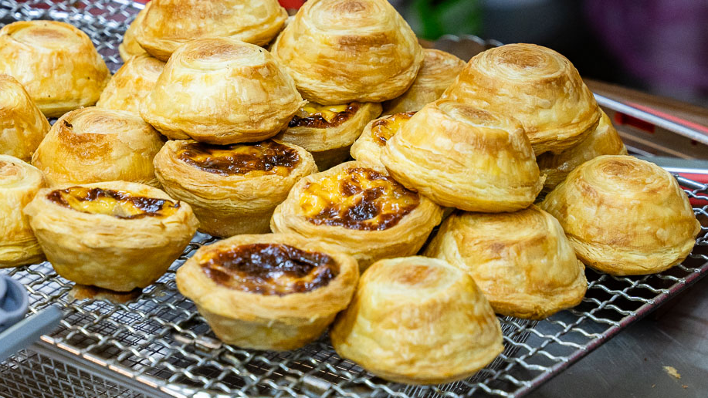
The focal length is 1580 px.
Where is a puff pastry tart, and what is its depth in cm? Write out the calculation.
Location: (268, 287)
Edges: (180, 287), (354, 289)
Size in the image = √((354 − 180)² + (289 − 287)²) = 174 px
Real size ≈ 7.4 cm
Depth = focal length × real size ÷ size in the image = 1580 × 7.4 ÷ 174 = 67.2 cm
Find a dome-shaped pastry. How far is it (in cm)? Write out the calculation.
Location: (418, 323)
Edges: (340, 315), (502, 332)
Size in the image = √((502 − 340)² + (332 − 315)²) = 163 px
Real size ≈ 6.9 cm
Depth = focal length × real size ÷ size in the image = 1580 × 6.9 ÷ 163 = 66.9 cm
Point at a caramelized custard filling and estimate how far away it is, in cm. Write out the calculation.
Location: (270, 268)
Edges: (201, 268), (338, 270)
Size in the image = √((338 − 201)² + (270 − 268)²) = 137 px
Real size ≈ 5.9 cm
Depth = focal length × real size ÷ size in the image = 1580 × 5.9 ÷ 137 = 68.0 cm
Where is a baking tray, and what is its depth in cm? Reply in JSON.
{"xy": [212, 379], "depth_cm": 67.1}
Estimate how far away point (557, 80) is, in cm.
77.0
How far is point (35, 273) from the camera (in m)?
0.750
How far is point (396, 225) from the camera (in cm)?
71.9
